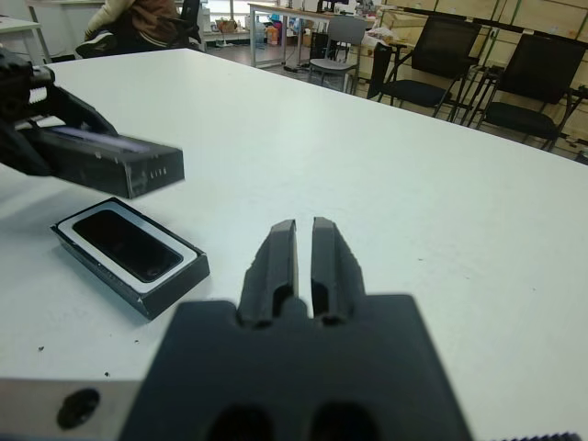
Query: Say the depth of the point at (256, 108).
A. 50.0 cm
B. 22.8 cm
Result: A
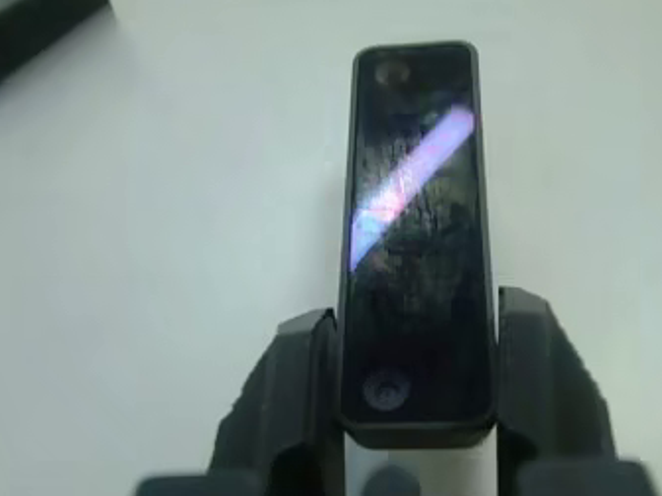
Query: Say the depth of the point at (320, 73).
A. 9.8 cm
B. 35.1 cm
C. 66.5 cm
D. 18.6 cm
Result: D
